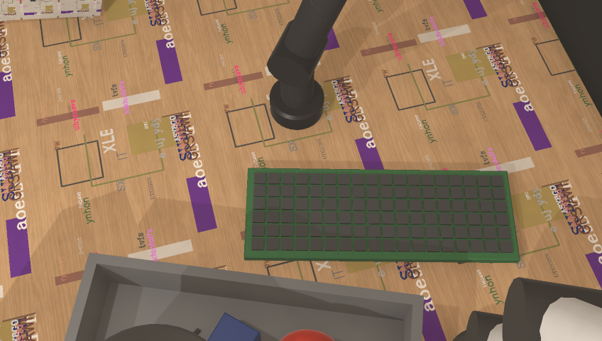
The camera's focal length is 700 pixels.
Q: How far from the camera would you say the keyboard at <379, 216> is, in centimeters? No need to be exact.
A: 92 centimetres.
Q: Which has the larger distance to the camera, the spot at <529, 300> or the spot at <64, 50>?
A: The spot at <64, 50>.
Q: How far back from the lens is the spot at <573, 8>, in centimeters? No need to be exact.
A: 103 centimetres.
